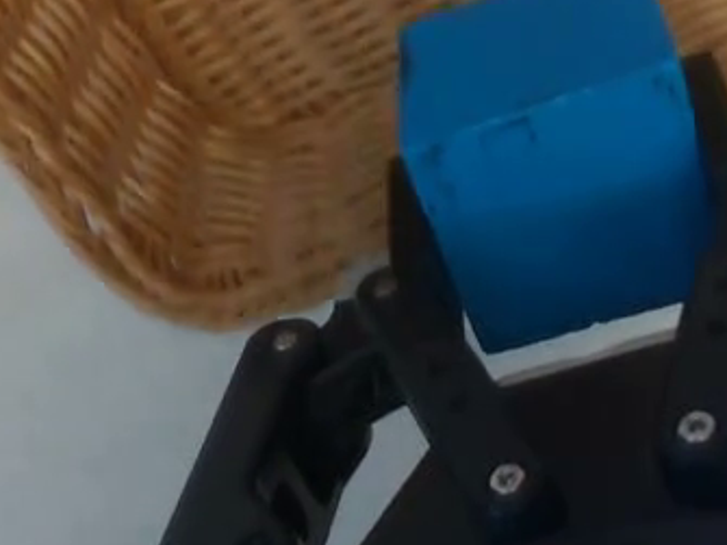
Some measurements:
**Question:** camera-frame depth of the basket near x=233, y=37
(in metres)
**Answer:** That's 0.377 m.

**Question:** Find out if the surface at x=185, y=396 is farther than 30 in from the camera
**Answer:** No

